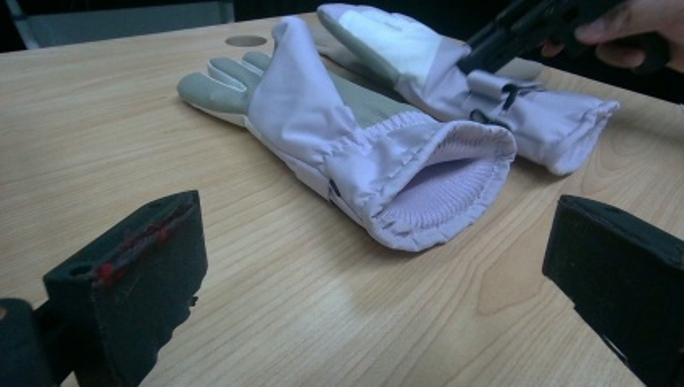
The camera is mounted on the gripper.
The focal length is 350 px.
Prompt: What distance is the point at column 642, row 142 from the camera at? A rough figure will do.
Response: 11 inches.

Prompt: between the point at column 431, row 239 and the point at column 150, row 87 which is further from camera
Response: The point at column 150, row 87.

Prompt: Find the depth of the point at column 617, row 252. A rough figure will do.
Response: 3 inches.

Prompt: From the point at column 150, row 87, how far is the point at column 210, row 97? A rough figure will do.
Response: 4 inches.

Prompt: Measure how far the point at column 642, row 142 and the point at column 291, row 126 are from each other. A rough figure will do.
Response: 11 inches.

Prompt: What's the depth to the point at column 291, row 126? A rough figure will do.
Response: 8 inches.

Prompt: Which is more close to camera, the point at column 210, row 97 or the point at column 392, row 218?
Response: The point at column 392, row 218.

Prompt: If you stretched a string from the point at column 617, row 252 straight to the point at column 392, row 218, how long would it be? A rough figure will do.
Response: 4 inches.

